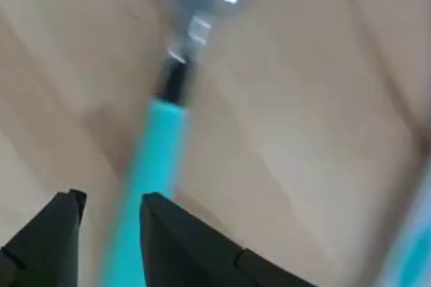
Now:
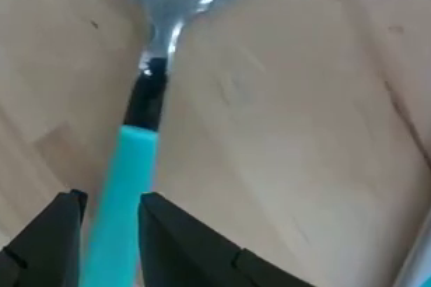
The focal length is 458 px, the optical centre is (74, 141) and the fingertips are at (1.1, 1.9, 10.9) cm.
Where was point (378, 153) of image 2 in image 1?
[373, 129]
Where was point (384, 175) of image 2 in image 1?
[378, 149]
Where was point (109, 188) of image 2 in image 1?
[139, 161]
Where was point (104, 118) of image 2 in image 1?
[140, 97]
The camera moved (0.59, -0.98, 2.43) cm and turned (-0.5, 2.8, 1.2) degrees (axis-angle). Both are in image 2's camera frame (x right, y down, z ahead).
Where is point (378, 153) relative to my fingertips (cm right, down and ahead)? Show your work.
In image 1: (373, 129)
Lens distortion: small
Corrected for the turn = (373, 129) rotated by (0.5, -2.8, -1.2) degrees = (342, 120)
Parallax in x = 342 - 378 = -36 px
Pixels from centre = 342 - 74 = 268 px
Depth = (focal length * move right - pixels from centre * move ahead) / parallax = (458 * 0.59 - 268 * 2.43) / (-36) = (270.22 - 651.24) / (-36) = -381.02 / (-36) = 10.6 cm
Right of the camera = (x - centre x) * depth / focal length = (378 - 74) * 10.6 / 458 = 7.0 cm
Down from the camera = (y - centre y) * depth / focal length = (153 - 141) * 10.6 / 458 = 0.3 cm
Offset = (right, down, depth) - fingertips = (7.0, 0.3, 10.6) - (1.1, 1.9, 10.9) = (5.9, -1.6, -0.3) cm
Is that point where the fingertips would close? no
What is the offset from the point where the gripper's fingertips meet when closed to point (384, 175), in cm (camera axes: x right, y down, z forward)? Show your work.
In image 1: (378, 149)
Lens distortion: small
Corrected for the turn = (378, 149) rotated by (0.5, -2.8, -1.2) degrees = (347, 139)
Parallax in x = 347 - 384 = -37 px
Pixels from centre = 347 - 74 = 273 px
Depth = (focal length * move right - pixels from centre * move ahead) / parallax = (458 * 0.59 - 273 * 2.43) / (-37) = (270.22 - 663.39) / (-37) = -393.17 / (-37) = 10.6 cm
Right of the camera = (x - centre x) * depth / focal length = (384 - 74) * 10.6 / 458 = 7.2 cm
Down from the camera = (y - centre y) * depth / focal length = (175 - 141) * 10.6 / 458 = 0.8 cm
Offset = (right, down, depth) - fingertips = (7.2, 0.8, 10.6) - (1.1, 1.9, 10.9) = (6.1, -1.1, -0.3) cm
Is that point where the fingertips would close? no
